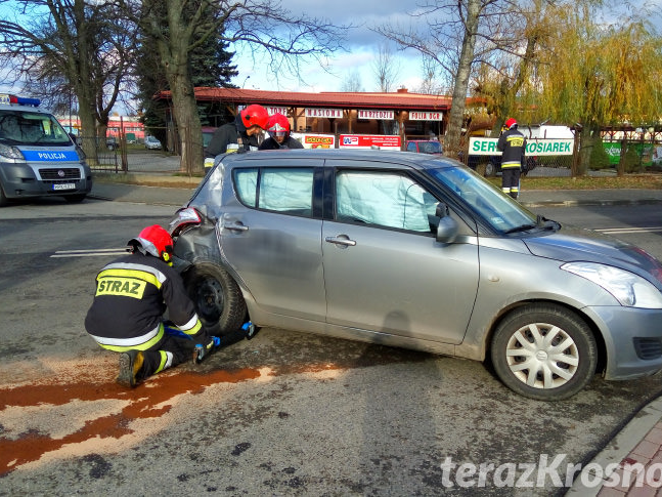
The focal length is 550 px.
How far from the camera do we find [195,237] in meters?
4.83

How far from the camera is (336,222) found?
4.20 metres

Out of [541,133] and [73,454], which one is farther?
[541,133]

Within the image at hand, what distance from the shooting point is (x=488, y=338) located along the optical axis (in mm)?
3846

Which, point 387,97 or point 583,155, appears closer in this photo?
point 583,155

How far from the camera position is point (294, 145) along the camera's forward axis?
24.8 feet

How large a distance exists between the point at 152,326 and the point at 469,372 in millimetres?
2399

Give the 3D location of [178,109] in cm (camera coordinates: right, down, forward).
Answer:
(-550, -503, 2000)

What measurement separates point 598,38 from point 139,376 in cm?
2207

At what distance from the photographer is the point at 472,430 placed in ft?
11.1

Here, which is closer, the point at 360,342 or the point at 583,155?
the point at 360,342

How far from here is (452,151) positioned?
19436 millimetres

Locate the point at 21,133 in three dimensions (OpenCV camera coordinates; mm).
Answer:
(-7421, -2754, 13402)

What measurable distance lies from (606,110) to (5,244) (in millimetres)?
20336

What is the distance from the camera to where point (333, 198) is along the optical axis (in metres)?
4.28

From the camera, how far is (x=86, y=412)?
11.8 ft

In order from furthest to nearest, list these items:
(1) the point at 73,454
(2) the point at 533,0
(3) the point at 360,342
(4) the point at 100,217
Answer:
1. (2) the point at 533,0
2. (4) the point at 100,217
3. (3) the point at 360,342
4. (1) the point at 73,454

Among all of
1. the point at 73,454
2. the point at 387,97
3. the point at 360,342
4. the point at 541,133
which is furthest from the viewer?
the point at 387,97

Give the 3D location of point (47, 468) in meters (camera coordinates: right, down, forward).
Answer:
(-1.53, 1.18, 3.00)

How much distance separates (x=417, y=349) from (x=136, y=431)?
2.00m

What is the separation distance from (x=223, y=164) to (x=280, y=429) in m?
2.49

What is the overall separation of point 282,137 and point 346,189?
337cm

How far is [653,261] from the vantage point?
3976mm
